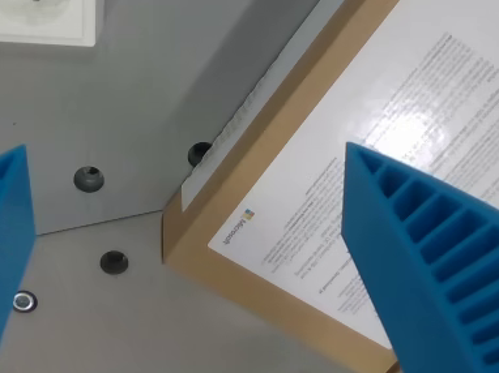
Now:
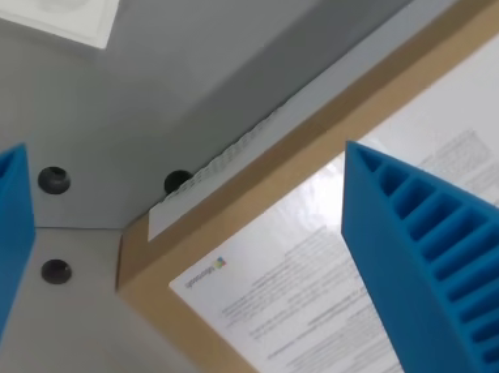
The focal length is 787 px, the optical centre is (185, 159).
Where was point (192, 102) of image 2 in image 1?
[193, 76]
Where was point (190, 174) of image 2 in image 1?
[208, 143]
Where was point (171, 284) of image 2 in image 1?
[210, 245]
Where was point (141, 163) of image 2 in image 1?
[162, 144]
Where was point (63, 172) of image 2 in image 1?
[96, 171]
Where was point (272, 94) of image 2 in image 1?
[263, 51]
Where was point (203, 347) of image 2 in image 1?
[255, 297]
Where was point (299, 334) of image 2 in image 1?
[341, 265]
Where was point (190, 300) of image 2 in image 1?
[231, 255]
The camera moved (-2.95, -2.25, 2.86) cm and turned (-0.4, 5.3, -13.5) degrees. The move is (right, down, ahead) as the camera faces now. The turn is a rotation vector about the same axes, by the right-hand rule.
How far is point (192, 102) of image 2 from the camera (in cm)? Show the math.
Same point in image 1: (193, 76)
Lens distortion: small
With the camera's turn undone = (193, 76) rotated by (0.4, -5.3, 13.5) degrees = (141, 66)
Disparity in x = 141 - 192 = -51 px
Pixels from centre = 141 - 185 = -44 px
Depth = (focal length · move right - pixels from centre · move ahead) / disparity = (787 · (-2.95) - (-44) · 2.86) / (-51) = (-2321.65 - (-125.84)) / (-51) = -2195.81 / (-51) = 43.1 cm
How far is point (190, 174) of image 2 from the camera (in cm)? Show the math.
Same point in image 1: (208, 143)
Lens distortion: small
With the camera's turn undone = (208, 143) rotated by (0.4, -5.3, 13.5) degrees = (140, 135)
Disparity in x = 140 - 190 = -50 px
Pixels from centre = 140 - 185 = -45 px
Depth = (focal length · move right - pixels from centre · move ahead) / disparity = (787 · (-2.95) - (-45) · 2.86) / (-50) = (-2321.65 - (-128.7)) / (-50) = -2192.95 / (-50) = 43.9 cm
